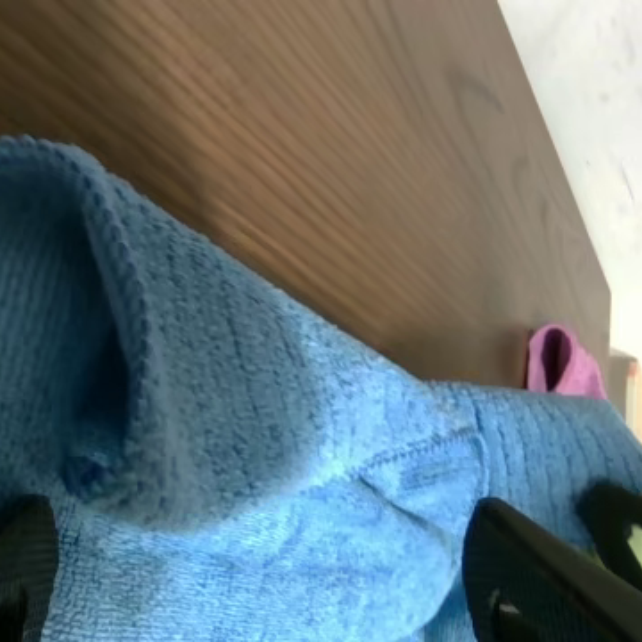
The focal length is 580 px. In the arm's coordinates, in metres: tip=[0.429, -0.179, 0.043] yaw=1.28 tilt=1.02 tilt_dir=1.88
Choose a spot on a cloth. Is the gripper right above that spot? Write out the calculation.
Cloth: pixel (66, 359)
Going straight down, the gripper lands at: (56, 480)
Error right in the picture ≈ -0.013 m
Error up in the picture ≈ 0.026 m
Picture right, in the arm's axes = (cos(yaw), sin(yaw)) = (cos(1.28), sin(1.28)) = (0.287, 0.958)
Picture up, in the arm's axes = (-sin(yaw), cos(yaw)) = (-0.958, 0.287)
Move = error right × picture right + error up × picture up = -0.013 × (0.287, 0.958) + 0.026 × (-0.958, 0.287) = (-0.029, -0.005) m
Goal = tip + move = (0.429, -0.179) + (-0.029, -0.005) = (0.400, -0.184) m
Length of the move = √((-0.029)² + (-0.005)²) = 0.029 m
Lined up (within 0.02 m)? 0.029 ≥ 0.02, so no
